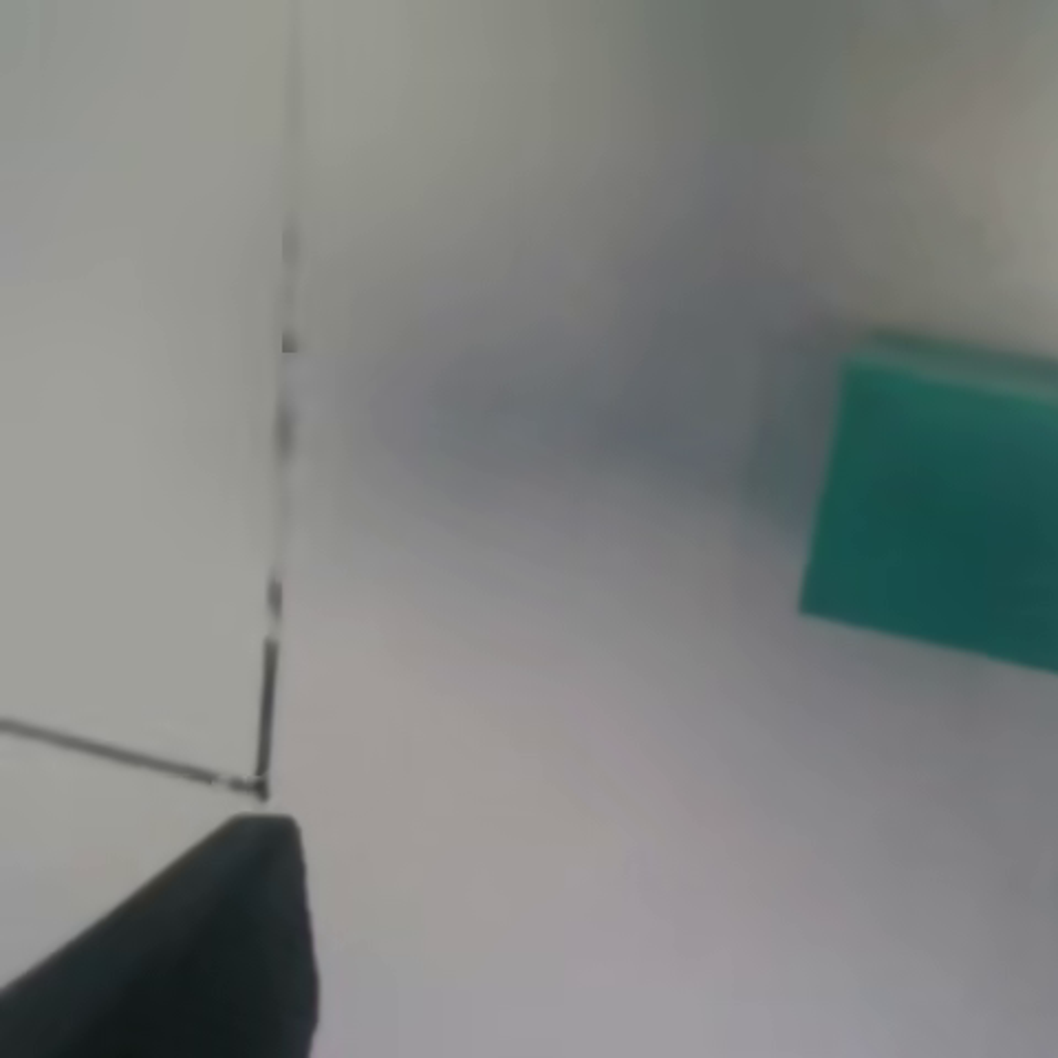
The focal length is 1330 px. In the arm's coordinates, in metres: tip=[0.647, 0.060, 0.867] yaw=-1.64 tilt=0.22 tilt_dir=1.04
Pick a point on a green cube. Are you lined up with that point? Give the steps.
Green cube: at (964, 503)
Spot straight below the gripper: (842, 580)
Error right in the picture ≈ 0.017 m
Error up in the picture ≈ 0.013 m
Picture right, in the arm's axes = (cos(yaw), sin(yaw)) = (cos(-1.64), sin(-1.64)) = (-0.069, -0.998)
Picture up, in the arm's axes = (-sin(yaw), cos(yaw)) = (0.998, -0.069)
Move = error right × picture right + error up × picture up = 0.017 × (-0.069, -0.998) + 0.013 × (0.998, -0.069) = (0.012, -0.018) m
Goal = tip + move = (0.647, 0.060) + (0.012, -0.018) = (0.659, 0.042) m
Length of the move = √(0.012² + (-0.018)²) = 0.022 m
Lined up (within 0.02 m)? 0.022 ≥ 0.02, so no
